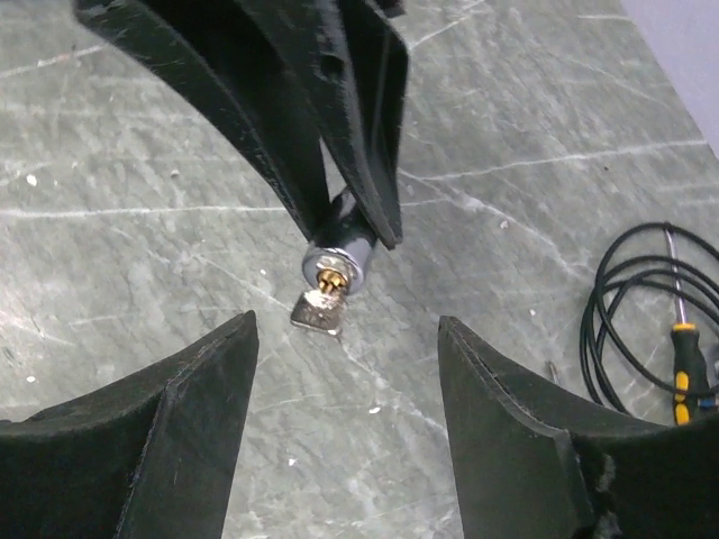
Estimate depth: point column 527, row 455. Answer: It's roughly 6.6 centimeters from the lens.
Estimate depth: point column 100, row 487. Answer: It's roughly 6.3 centimeters from the lens.
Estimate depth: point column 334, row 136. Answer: It's roughly 16.0 centimeters from the lens.
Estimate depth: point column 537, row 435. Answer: It's roughly 6.3 centimeters from the lens.
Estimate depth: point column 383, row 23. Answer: It's roughly 17.2 centimeters from the lens.
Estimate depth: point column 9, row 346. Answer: It's roughly 31.5 centimeters from the lens.
